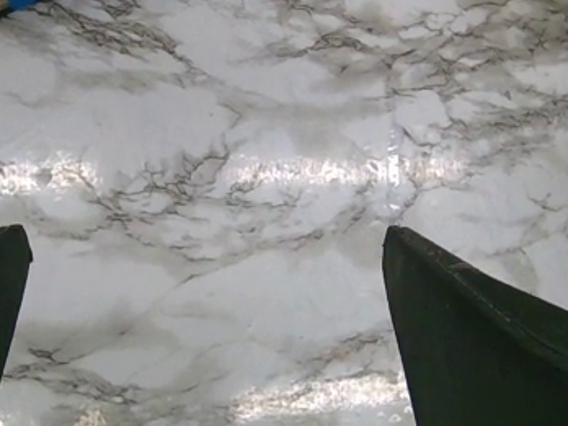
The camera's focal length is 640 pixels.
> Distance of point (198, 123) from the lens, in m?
0.412
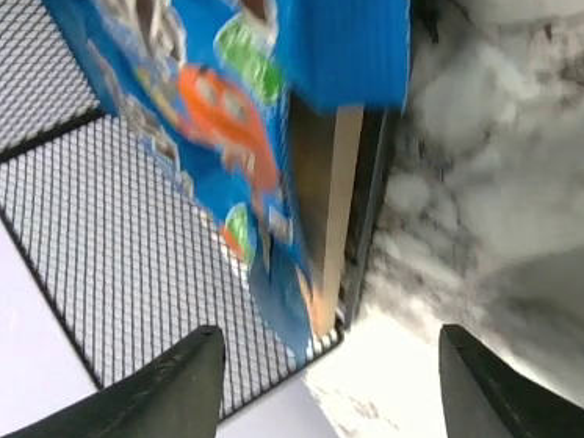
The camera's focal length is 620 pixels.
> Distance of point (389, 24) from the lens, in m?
0.080
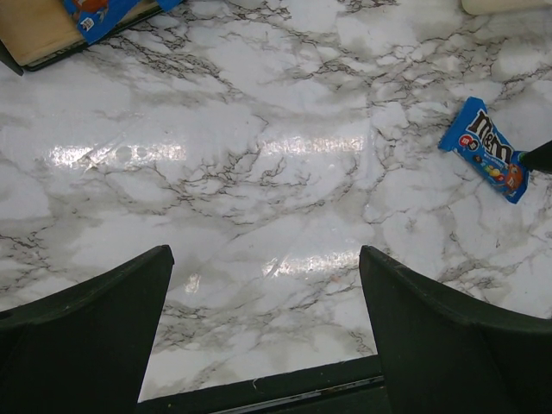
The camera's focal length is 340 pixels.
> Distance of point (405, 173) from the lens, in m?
0.367
